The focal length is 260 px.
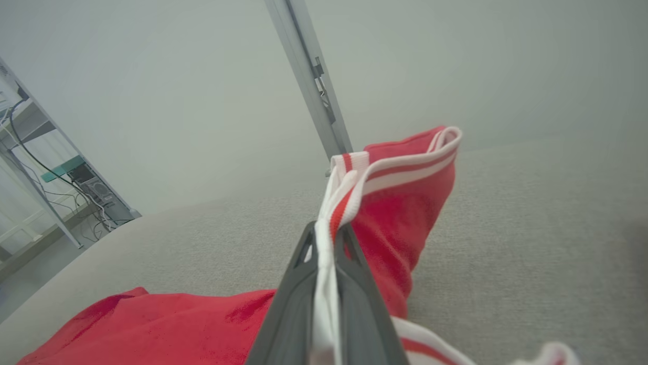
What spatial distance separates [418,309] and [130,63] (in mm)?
971

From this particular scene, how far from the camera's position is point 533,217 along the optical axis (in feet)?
0.639

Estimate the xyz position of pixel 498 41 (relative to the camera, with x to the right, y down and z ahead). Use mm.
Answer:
(325, -263, 492)

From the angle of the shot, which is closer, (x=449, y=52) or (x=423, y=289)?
(x=423, y=289)

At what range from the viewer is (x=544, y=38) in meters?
0.468

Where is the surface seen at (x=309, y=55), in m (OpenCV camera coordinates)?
(-0.032, -0.291, 0.619)

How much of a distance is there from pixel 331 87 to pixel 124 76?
25.55 inches

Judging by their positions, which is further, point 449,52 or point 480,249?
point 449,52

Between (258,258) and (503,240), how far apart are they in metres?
0.238

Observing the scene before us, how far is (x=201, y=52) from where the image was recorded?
0.687 meters

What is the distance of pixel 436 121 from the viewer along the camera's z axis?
0.593 m

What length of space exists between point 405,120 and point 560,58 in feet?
0.959

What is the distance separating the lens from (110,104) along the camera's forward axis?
871 millimetres

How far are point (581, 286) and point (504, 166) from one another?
16.0 centimetres

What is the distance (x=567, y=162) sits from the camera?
23.9 centimetres

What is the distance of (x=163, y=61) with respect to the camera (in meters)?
0.732

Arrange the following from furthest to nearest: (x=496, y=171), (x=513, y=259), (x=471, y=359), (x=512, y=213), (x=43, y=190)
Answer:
(x=43, y=190), (x=496, y=171), (x=512, y=213), (x=513, y=259), (x=471, y=359)

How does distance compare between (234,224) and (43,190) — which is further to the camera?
(43,190)

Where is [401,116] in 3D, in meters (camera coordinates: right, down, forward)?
(0.181, -0.152, 0.614)

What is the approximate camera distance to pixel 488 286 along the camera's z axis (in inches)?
6.28

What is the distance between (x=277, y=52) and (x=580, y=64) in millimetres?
604

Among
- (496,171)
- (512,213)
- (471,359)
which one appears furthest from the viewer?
(496,171)

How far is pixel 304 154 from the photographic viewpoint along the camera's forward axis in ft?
2.417
